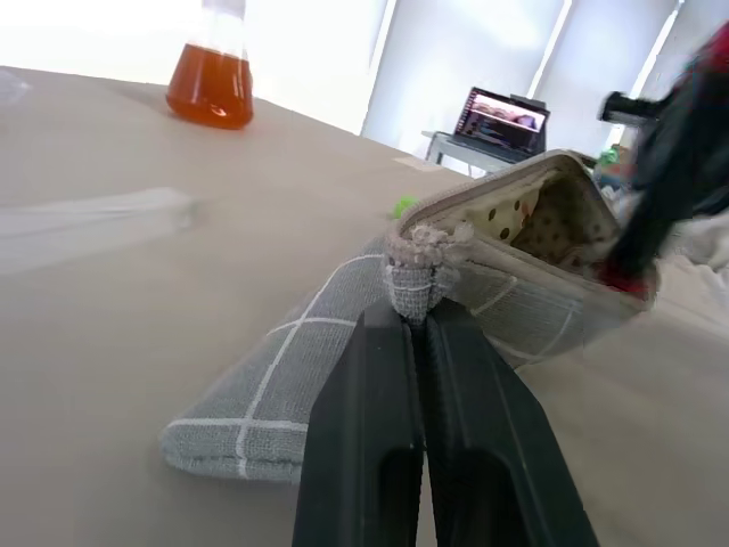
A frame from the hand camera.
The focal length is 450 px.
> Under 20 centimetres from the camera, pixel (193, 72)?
no
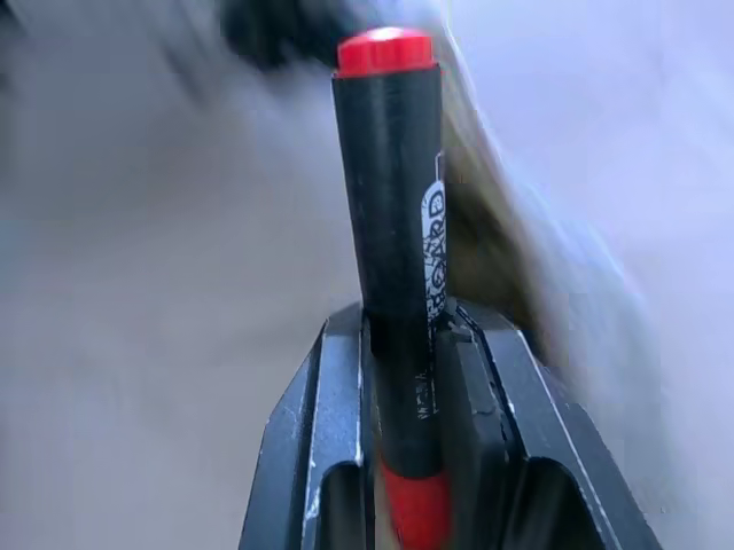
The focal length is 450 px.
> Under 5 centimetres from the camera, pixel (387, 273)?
no
